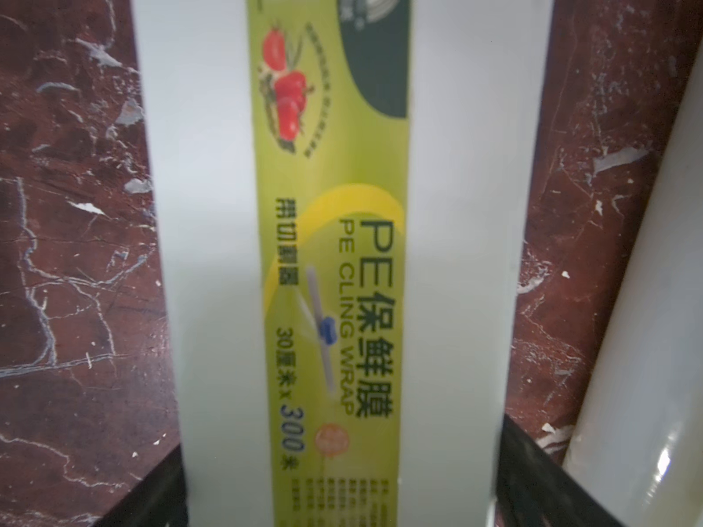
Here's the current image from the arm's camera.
viewer distance to point [579, 323]	186 millimeters
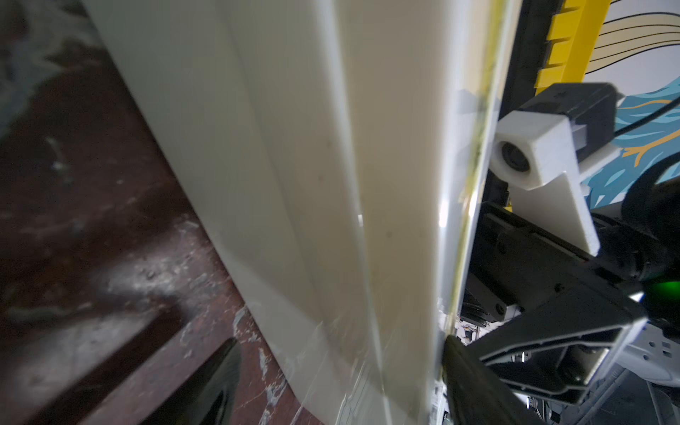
viewer distance to point [103, 339]	78 millimeters
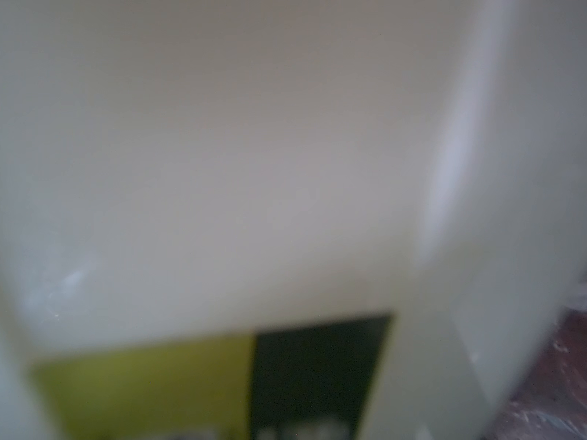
viewer distance to point [215, 204]	116 millimeters
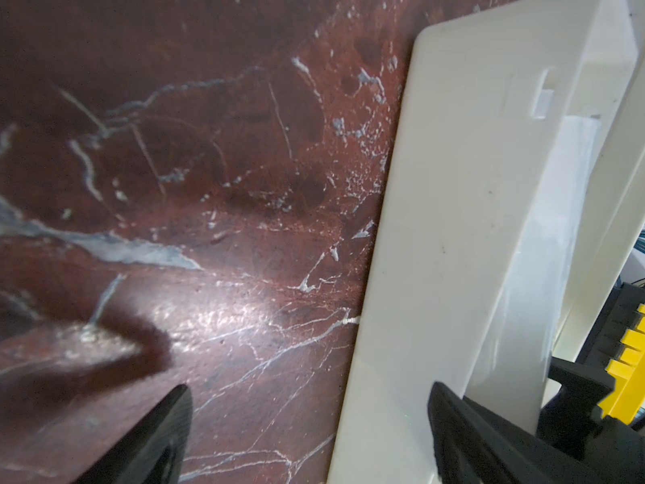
viewer distance to point [292, 120]	102 millimeters
